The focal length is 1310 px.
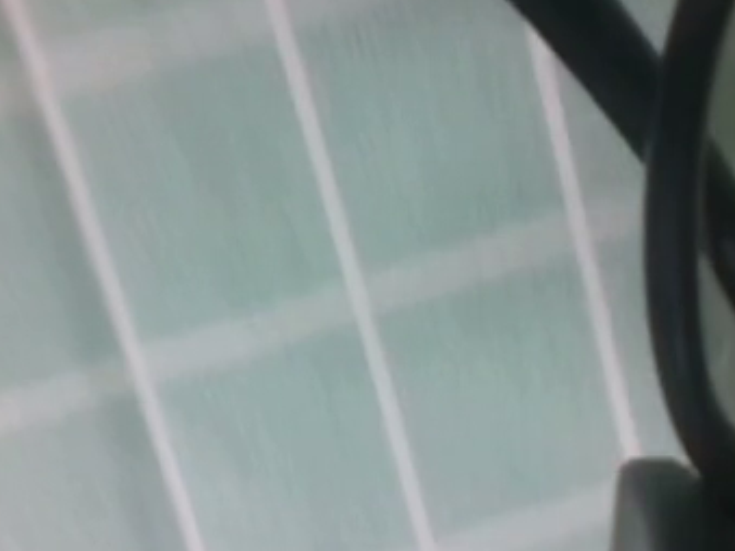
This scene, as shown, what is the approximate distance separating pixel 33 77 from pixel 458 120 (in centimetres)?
7.1

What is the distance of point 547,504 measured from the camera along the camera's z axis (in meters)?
0.242

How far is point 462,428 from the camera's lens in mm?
237

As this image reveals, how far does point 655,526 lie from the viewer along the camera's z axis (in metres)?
0.099

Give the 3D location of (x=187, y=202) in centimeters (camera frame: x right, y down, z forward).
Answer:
(-3.1, -1.2, 22.4)

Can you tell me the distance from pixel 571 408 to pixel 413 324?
0.034 m

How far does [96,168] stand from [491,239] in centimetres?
6.9

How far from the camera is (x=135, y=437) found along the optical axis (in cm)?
23.0

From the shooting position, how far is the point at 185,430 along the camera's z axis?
0.231 metres

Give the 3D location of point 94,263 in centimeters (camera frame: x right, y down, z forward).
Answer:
(-4.7, -0.2, 22.3)

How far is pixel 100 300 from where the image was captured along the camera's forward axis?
0.225 m

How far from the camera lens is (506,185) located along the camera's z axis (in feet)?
0.755

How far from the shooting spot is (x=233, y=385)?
23.0 cm

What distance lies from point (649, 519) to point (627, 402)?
0.141 meters

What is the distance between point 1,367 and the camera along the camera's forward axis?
22.5 cm

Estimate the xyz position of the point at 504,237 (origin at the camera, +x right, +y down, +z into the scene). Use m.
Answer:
(0.024, -0.007, 0.232)

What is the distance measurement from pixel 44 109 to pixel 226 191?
3.3cm
